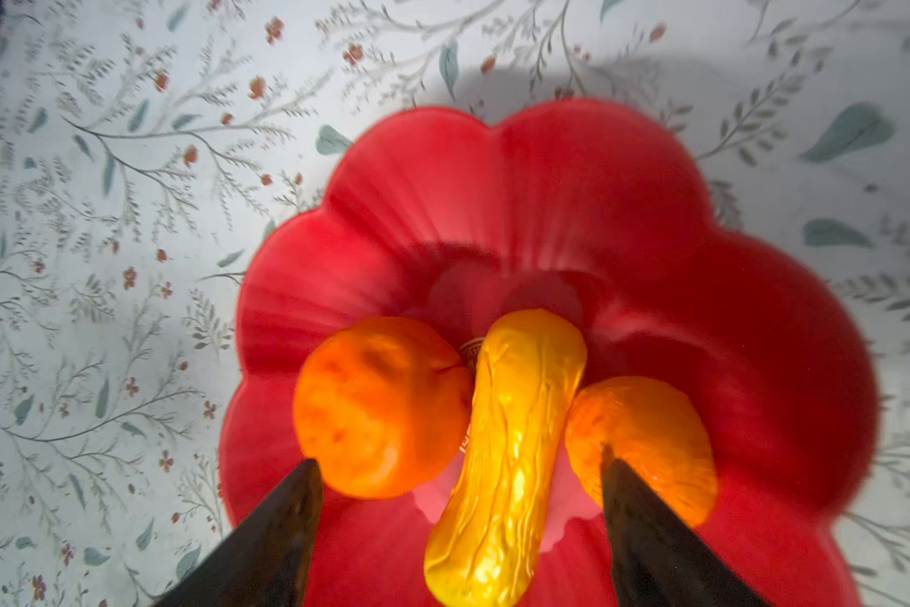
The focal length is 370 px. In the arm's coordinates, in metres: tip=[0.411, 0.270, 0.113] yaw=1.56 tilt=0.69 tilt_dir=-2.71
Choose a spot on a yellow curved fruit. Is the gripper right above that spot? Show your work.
Yellow curved fruit: pixel (484, 544)
Where the gripper would land: (504, 429)
Gap right in the picture ≈ -0.010 m
Gap up in the picture ≈ -0.041 m
Picture right, in the arm's axes = (cos(yaw), sin(yaw)) = (cos(1.56), sin(1.56)) = (0.011, 1.000)
Picture up, in the arm's axes = (-sin(yaw), cos(yaw)) = (-1.000, 0.011)
Move = gap right × picture right + gap up × picture up = -0.010 × (0.011, 1.000) + (-0.041) × (-1.000, 0.011) = (0.041, -0.010) m
Goal = tip + move = (0.411, 0.270) + (0.041, -0.010) = (0.452, 0.260) m
Length of the move = √(0.041² + (-0.010)²) = 0.042 m
Lined up (within 0.02 m)? 0.042 ≥ 0.02, so no
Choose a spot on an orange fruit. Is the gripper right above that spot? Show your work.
Orange fruit: pixel (381, 405)
Where the gripper would land: (504, 429)
Gap right in the picture ≈ -0.040 m
Gap up in the picture ≈ 0.011 m
Picture right, in the arm's axes = (cos(yaw), sin(yaw)) = (cos(1.56), sin(1.56)) = (0.011, 1.000)
Picture up, in the arm's axes = (-sin(yaw), cos(yaw)) = (-1.000, 0.011)
Move = gap right × picture right + gap up × picture up = -0.040 × (0.011, 1.000) + 0.011 × (-1.000, 0.011) = (-0.011, -0.040) m
Goal = tip + move = (0.411, 0.270) + (-0.011, -0.040) = (0.400, 0.230) m
Length of the move = √((-0.011)² + (-0.040)²) = 0.041 m
Lined up (within 0.02 m)? 0.041 ≥ 0.02, so no
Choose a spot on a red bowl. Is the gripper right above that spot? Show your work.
Red bowl: pixel (469, 221)
Where the gripper would land: (504, 429)
Gap right in the picture ≈ -0.021 m
Gap up in the picture ≈ 0.085 m
Picture right, in the arm's axes = (cos(yaw), sin(yaw)) = (cos(1.56), sin(1.56)) = (0.011, 1.000)
Picture up, in the arm's axes = (-sin(yaw), cos(yaw)) = (-1.000, 0.011)
Move = gap right × picture right + gap up × picture up = -0.021 × (0.011, 1.000) + 0.085 × (-1.000, 0.011) = (-0.085, -0.020) m
Goal = tip + move = (0.411, 0.270) + (-0.085, -0.020) = (0.326, 0.250) m
Length of the move = √((-0.085)² + (-0.020)²) = 0.087 m
Lined up (within 0.02 m)? 0.087 ≥ 0.02, so no
